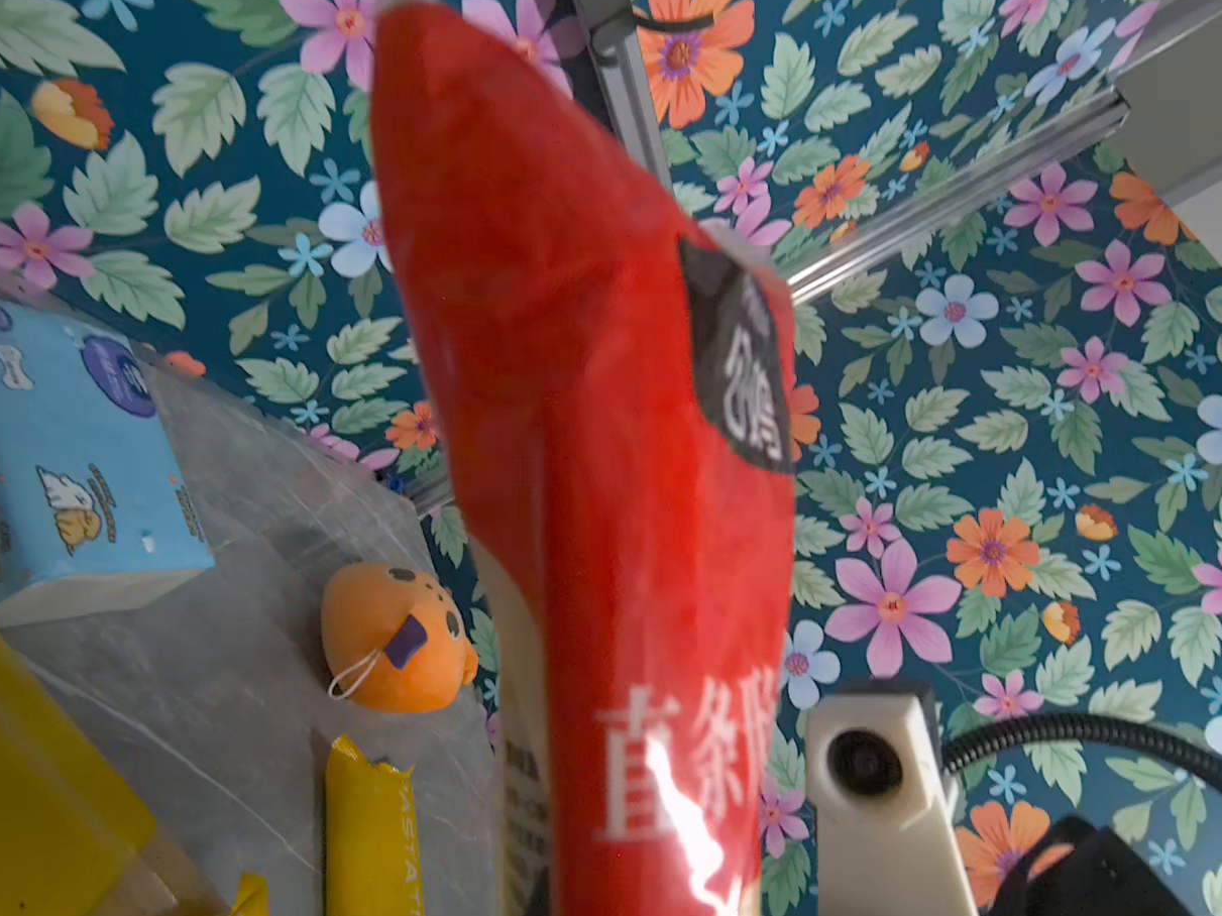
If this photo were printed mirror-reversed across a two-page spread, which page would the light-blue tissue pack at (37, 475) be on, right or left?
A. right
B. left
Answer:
A. right
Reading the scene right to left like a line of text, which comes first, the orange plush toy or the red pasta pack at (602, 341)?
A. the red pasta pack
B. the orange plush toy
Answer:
A. the red pasta pack
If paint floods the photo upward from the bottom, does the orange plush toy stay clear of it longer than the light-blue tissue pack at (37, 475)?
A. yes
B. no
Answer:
B. no
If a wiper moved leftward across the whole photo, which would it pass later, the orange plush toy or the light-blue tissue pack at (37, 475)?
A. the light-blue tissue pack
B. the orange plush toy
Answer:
A. the light-blue tissue pack
